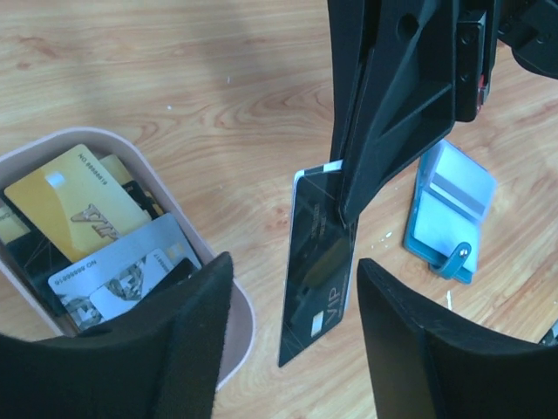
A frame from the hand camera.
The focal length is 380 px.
Suppose the camera sits at the origin with axes x right, y down, z forward. Where, in cm, is the dark card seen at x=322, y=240? Answer: 1.1, 1.2, 16.1
